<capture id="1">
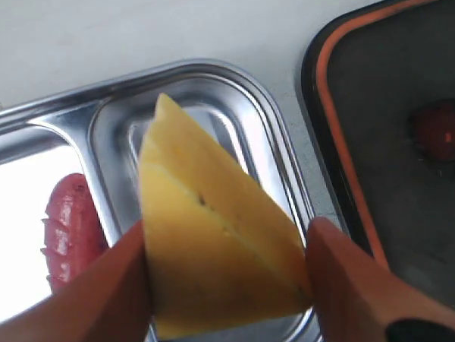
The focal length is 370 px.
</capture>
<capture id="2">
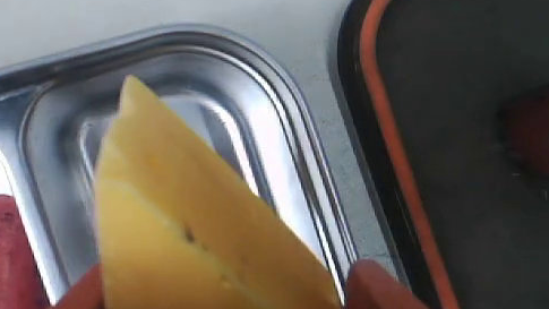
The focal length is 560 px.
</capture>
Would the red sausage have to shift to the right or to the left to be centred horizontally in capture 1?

Right

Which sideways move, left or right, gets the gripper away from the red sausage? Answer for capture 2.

Right

